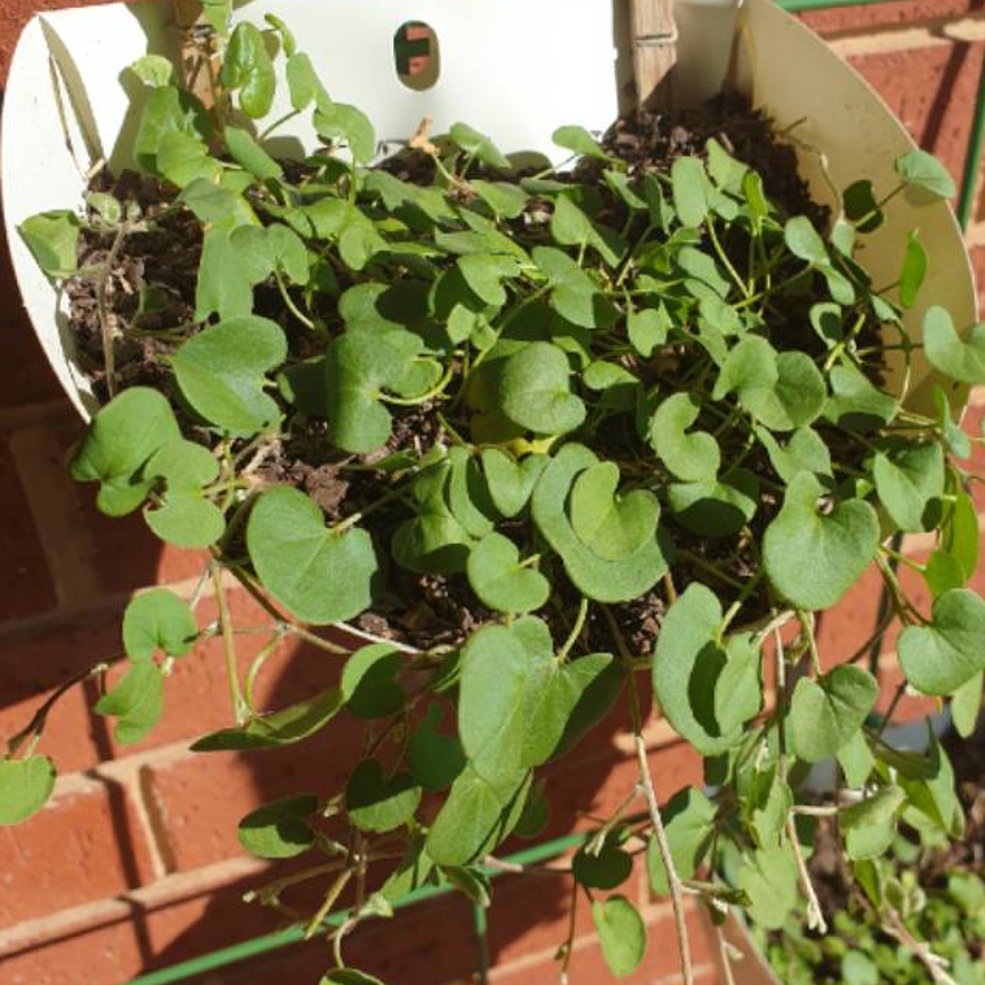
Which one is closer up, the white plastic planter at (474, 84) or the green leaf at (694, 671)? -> green leaf
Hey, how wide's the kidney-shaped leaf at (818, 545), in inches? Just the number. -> 1.1
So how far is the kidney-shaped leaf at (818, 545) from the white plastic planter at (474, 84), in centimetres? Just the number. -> 19.7
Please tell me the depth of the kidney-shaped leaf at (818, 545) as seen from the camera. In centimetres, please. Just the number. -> 48.1
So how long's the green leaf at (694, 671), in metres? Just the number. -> 0.044
